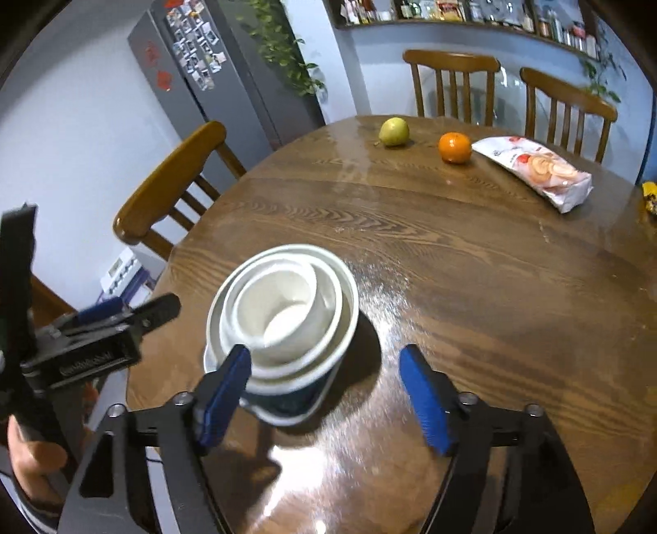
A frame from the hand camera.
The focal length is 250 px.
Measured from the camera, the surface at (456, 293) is 0.25 meters away.
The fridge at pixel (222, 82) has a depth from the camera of 0.87 meters.
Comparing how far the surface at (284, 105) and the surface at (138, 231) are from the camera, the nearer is the surface at (138, 231).
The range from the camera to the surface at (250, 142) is 1.18 meters.
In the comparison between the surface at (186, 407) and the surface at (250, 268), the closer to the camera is the surface at (186, 407).
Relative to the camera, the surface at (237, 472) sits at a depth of 0.20 meters.
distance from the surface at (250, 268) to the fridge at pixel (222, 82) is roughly 1.22 meters
